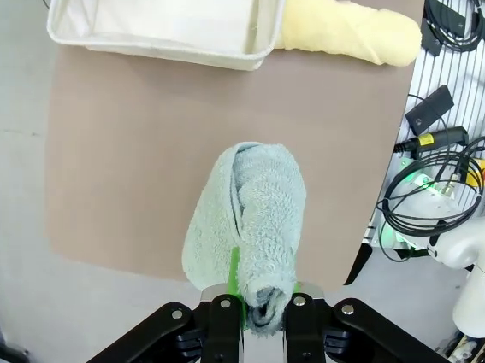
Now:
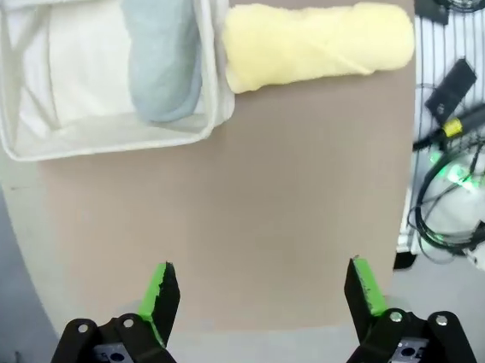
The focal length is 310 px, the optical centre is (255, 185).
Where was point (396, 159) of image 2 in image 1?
[382, 144]
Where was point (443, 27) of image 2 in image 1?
[434, 57]
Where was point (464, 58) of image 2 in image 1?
[446, 86]
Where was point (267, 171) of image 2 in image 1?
[275, 124]
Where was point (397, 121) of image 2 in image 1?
[389, 112]
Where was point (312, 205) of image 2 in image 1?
[305, 166]
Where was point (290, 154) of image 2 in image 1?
[298, 114]
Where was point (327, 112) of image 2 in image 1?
[336, 88]
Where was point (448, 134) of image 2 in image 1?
[422, 143]
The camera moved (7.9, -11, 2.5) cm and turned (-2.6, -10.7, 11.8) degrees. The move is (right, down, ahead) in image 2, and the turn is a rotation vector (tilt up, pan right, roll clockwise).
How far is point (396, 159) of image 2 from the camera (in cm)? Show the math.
Same point in image 1: (382, 144)
Lens distortion: too large to triangulate
Depth by eye ≈ 43.6 cm
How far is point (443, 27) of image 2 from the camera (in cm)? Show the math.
Same point in image 1: (434, 57)
Lens distortion: too large to triangulate
Depth by eye ≈ 49.3 cm
